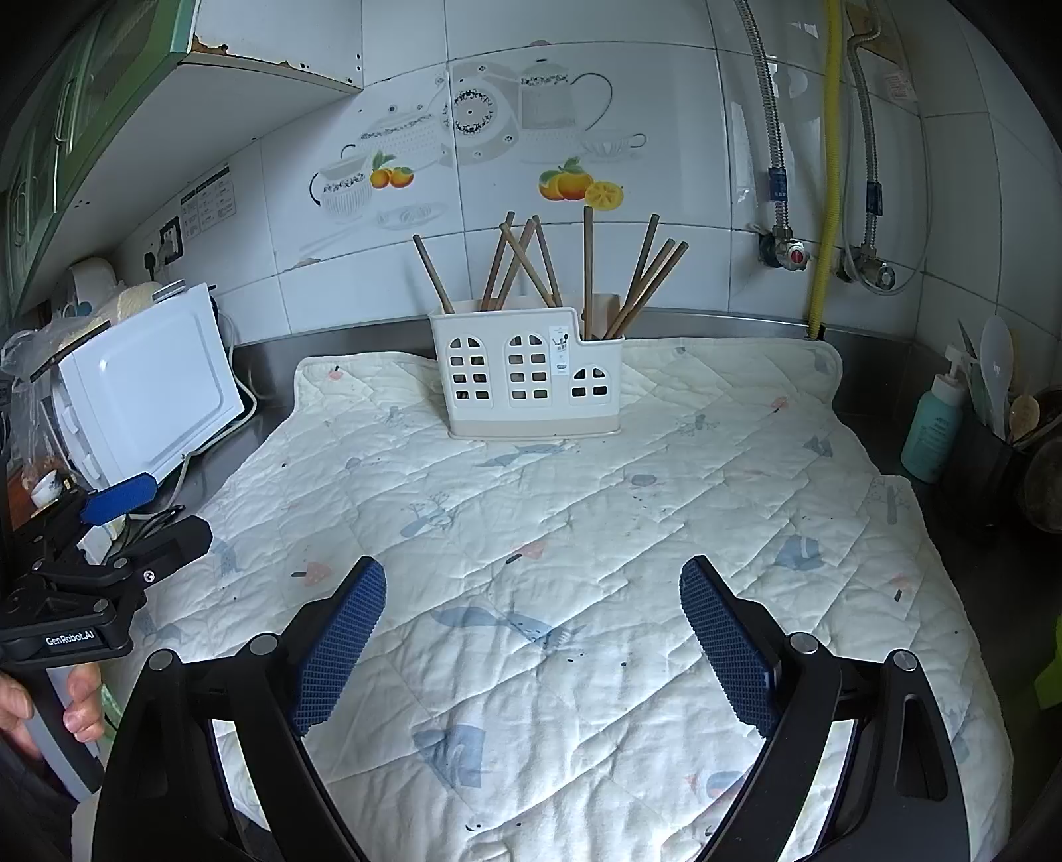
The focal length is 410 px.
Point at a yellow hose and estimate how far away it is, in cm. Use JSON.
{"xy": [831, 189], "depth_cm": 30.3}
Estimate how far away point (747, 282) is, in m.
0.42
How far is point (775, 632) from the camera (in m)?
0.07
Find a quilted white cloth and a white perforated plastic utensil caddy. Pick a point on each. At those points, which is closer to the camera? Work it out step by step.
Quilted white cloth: at (532, 701), depth ≈ 20.0 cm
White perforated plastic utensil caddy: at (518, 369), depth ≈ 40.2 cm
Comparison: 20.0 < 40.2
Closer: quilted white cloth
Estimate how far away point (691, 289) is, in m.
0.45
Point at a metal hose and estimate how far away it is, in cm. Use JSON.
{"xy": [772, 138], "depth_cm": 29.1}
